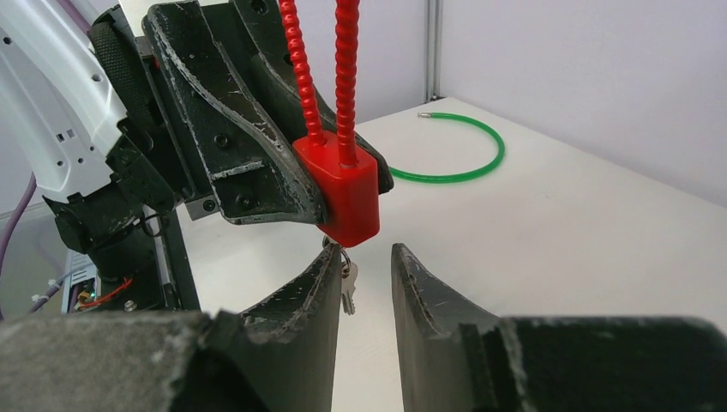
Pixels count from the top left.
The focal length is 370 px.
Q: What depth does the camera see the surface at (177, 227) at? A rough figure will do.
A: About 598mm.
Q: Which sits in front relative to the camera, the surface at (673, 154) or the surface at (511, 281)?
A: The surface at (511, 281).
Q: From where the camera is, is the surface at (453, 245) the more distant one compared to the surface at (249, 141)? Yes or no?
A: Yes.
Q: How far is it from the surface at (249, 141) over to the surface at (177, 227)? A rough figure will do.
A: About 516mm.
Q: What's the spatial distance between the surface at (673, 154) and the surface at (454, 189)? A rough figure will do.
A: About 343mm.
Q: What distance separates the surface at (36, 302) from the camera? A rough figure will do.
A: About 472mm.
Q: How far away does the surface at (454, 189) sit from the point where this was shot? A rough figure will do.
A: About 622mm.
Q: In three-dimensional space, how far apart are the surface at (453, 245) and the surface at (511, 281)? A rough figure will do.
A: About 91mm.
